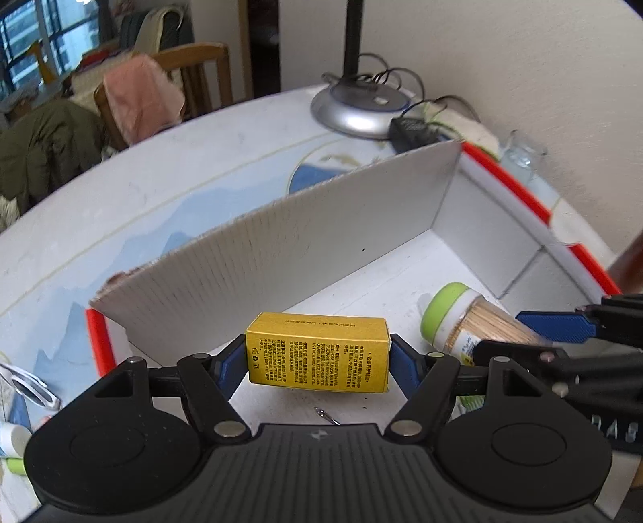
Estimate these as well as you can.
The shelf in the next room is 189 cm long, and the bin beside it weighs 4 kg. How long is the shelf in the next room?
189 cm
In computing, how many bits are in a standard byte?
Eight bits
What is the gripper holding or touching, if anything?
A small yellow carton
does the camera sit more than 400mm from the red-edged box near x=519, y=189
no
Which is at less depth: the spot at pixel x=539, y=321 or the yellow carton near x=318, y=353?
Should be the yellow carton near x=318, y=353.
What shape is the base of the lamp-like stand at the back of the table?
The base of the stand is round.
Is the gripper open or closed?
The gripper is partly open, with its jaws closed around an object.
